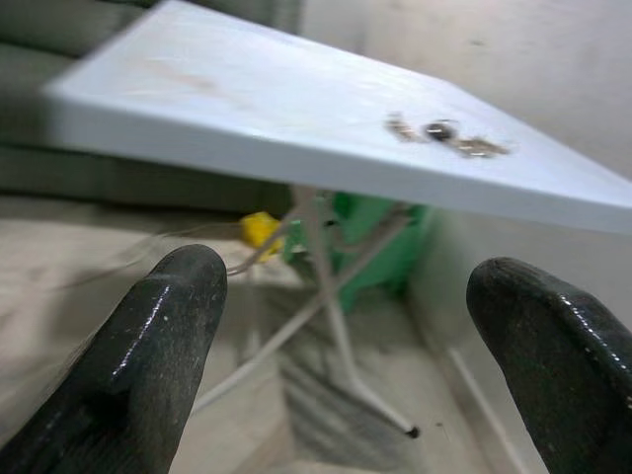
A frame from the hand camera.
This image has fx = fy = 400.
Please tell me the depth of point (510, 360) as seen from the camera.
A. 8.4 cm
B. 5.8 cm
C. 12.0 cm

A

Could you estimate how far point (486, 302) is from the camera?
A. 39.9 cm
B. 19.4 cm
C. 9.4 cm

C

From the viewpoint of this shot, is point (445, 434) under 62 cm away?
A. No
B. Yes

A

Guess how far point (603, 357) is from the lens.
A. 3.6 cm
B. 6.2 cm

B

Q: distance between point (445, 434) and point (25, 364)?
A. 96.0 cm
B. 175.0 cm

A

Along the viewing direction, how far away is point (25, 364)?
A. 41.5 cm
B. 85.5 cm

B

